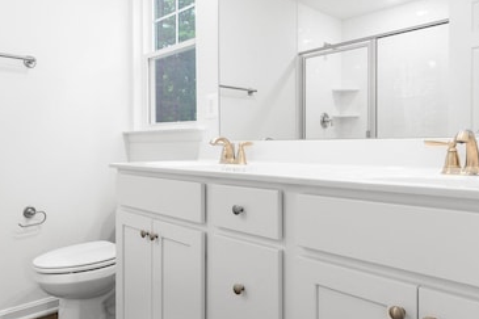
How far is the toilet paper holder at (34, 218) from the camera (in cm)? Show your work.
Edges: (21, 216), (47, 216)
Physical span ≈ 14.7 cm
Span in the image = 47 - 21 = 26 px
Focal length ≈ 390 px
Distance = focal length * physical span / span in the image = 390 * 14.7 / 26 = 220.5 cm
